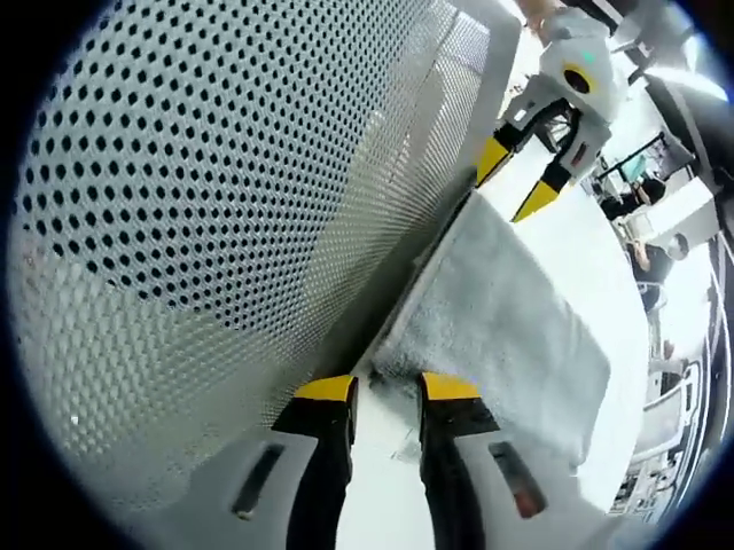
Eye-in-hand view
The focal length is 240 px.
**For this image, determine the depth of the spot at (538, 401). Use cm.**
around 15.9cm

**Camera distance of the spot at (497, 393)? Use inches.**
around 5.7in

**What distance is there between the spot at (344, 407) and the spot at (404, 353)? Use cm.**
around 5.4cm

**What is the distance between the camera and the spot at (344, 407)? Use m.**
around 0.080m

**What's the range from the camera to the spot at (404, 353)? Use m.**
around 0.127m

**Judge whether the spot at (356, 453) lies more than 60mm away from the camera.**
yep

